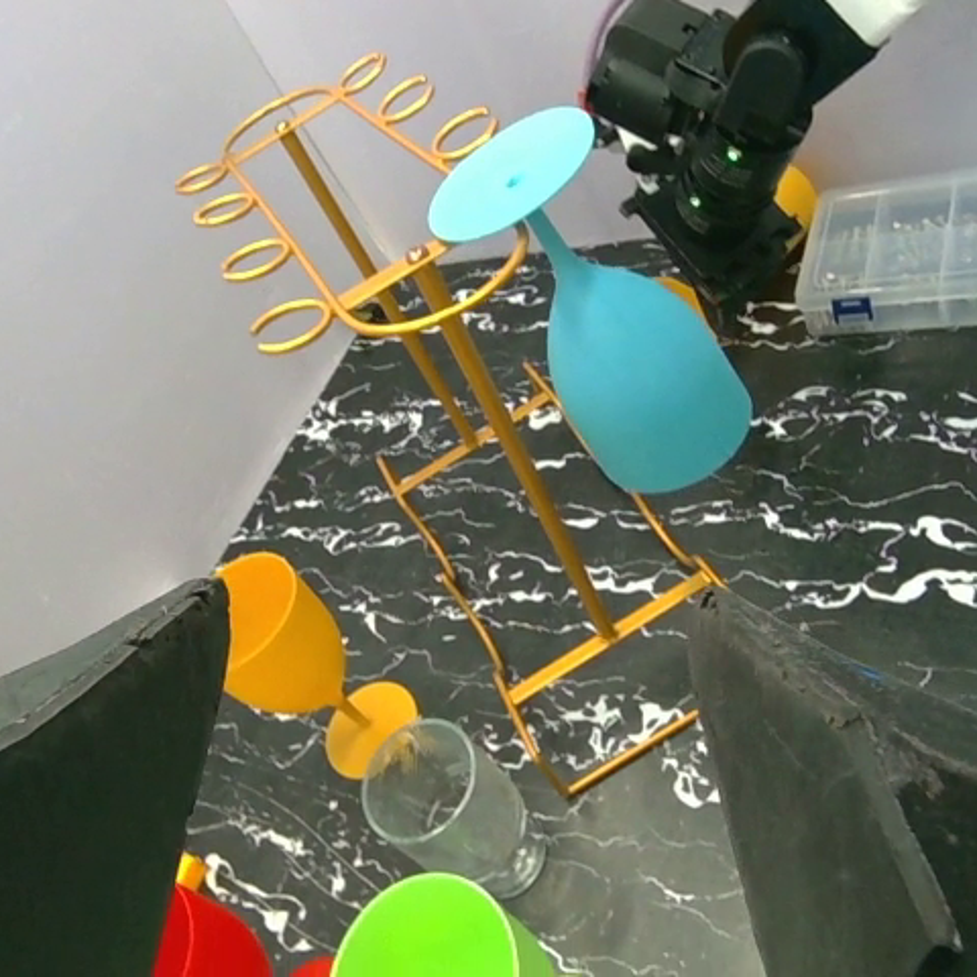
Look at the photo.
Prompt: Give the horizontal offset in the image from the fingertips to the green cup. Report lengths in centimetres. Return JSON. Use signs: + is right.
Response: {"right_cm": -1.3}

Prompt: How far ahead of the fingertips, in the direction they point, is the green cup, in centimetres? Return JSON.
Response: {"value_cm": 1.8}

